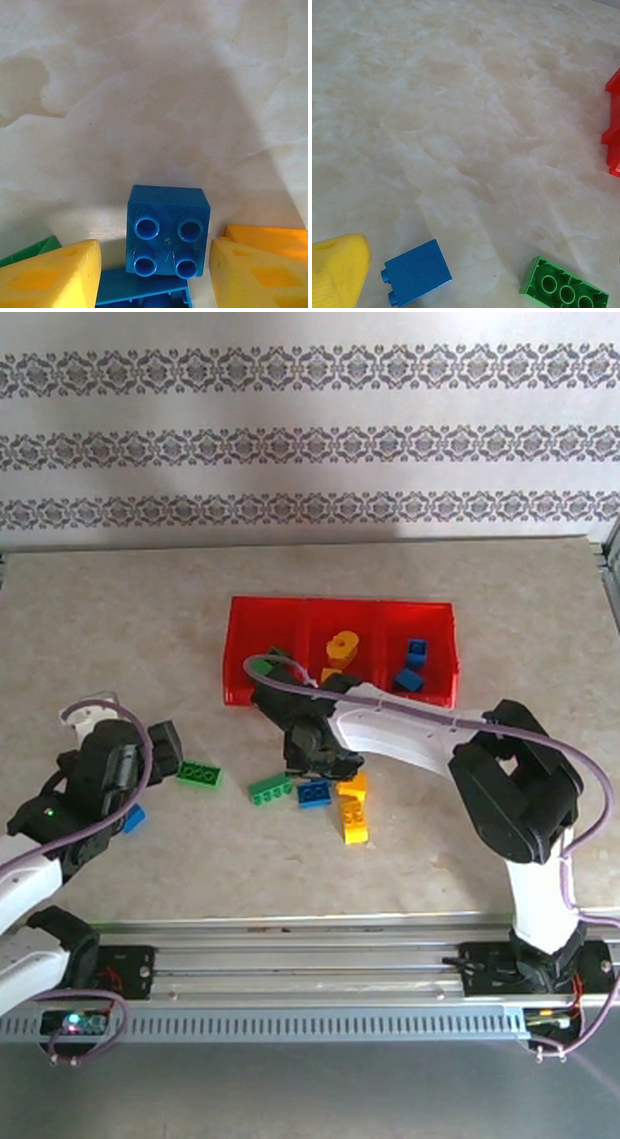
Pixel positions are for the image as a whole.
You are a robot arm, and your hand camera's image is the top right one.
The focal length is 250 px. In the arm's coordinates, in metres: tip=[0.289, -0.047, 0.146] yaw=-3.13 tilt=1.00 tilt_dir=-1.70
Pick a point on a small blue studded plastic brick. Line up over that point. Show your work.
Small blue studded plastic brick: pixel (417, 274)
Where the gripper would land: (459, 277)
Gap right in the image ≈ -0.032 m
Gap up in the image ≈ -0.002 m
Image right, in the arm's axes = (cos(yaw), sin(yaw)) = (cos(-3.13), sin(-3.13)) = (-1.000, -0.012)
Image up, in the arm's axes = (-sin(yaw), cos(yaw)) = (0.012, -1.000)
Move = gap right × image right + gap up × image up = -0.032 × (-1.000, -0.012) + (-0.002) × (0.012, -1.000) = (0.032, 0.002) m
New position = tip + move = (0.289, -0.047) + (0.032, 0.002) = (0.321, -0.045) m
Distance to move = √(0.032² + 0.002²) = 0.032 m
Lined up before the move (within 0.02 m)? 0.032 ≥ 0.02, so no
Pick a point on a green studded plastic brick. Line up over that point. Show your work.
Green studded plastic brick: pixel (565, 292)
Where the gripper would land: (459, 277)
Gap right in the image ≈ 0.084 m
Gap up in the image ≈ -0.011 m
Image right, in the arm's axes = (cos(yaw), sin(yaw)) = (cos(-3.13), sin(-3.13)) = (-1.000, -0.012)
Image up, in the arm's axes = (-sin(yaw), cos(yaw)) = (0.012, -1.000)
Move = gap right × image right + gap up × image up = 0.084 × (-1.000, -0.012) + (-0.011) × (0.012, -1.000) = (-0.084, 0.010) m
New position = tip + move = (0.289, -0.047) + (-0.084, 0.010) = (0.205, -0.037) m
Distance to move = √((-0.084)² + 0.010²) = 0.085 m
Lined up before the move (within 0.02 m)? 0.085 ≥ 0.02, so no
